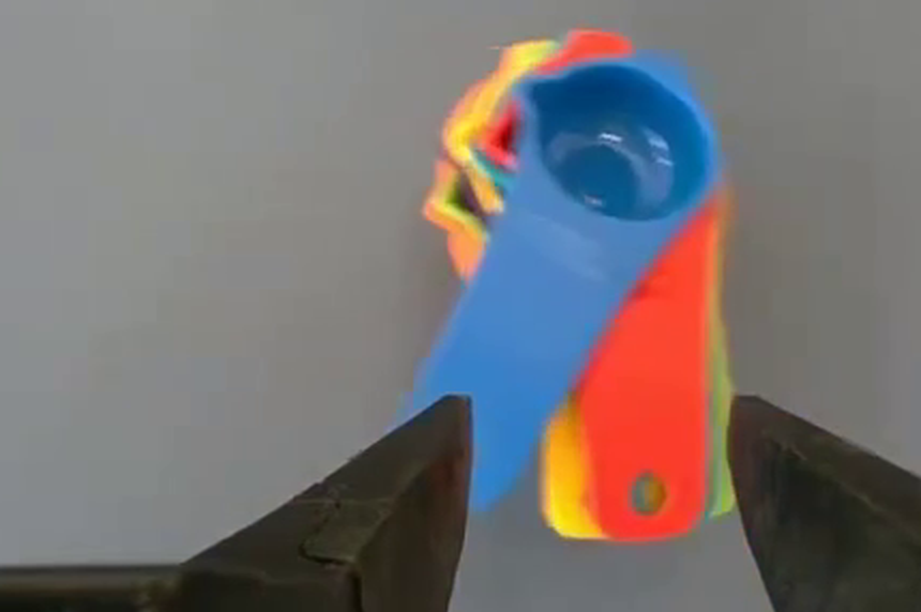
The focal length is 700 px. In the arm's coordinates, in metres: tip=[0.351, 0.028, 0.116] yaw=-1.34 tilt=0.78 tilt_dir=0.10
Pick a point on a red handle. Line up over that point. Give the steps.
Red handle: at (652, 416)
Where the gripper would land: (549, 491)
Gap right in the image ≈ 0.023 m
Gap up in the image ≈ 0.016 m
Image right, in the arm's axes = (cos(yaw), sin(yaw)) = (cos(-1.34), sin(-1.34)) = (0.229, -0.973)
Image up, in the arm's axes = (-sin(yaw), cos(yaw)) = (0.973, 0.229)
Move = gap right × image right + gap up × image up = 0.023 × (0.229, -0.973) + 0.016 × (0.973, 0.229) = (0.021, -0.019) m
Target = tip + move = (0.351, 0.028) + (0.021, -0.019) = (0.372, 0.009) m
Distance to move = √(0.021² + (-0.019)²) = 0.028 m
Lined up before the move (within 0.02 m)? 0.028 ≥ 0.02, so no
